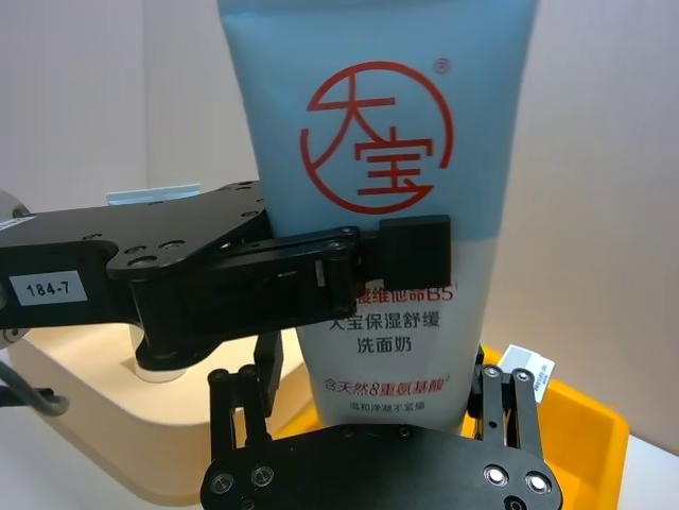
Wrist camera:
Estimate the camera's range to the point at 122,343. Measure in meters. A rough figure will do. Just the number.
0.41
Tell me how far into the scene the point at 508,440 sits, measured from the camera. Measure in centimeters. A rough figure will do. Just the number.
13
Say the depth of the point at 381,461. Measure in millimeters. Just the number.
112
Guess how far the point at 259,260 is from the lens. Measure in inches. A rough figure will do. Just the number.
3
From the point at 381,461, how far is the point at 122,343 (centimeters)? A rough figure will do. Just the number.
38
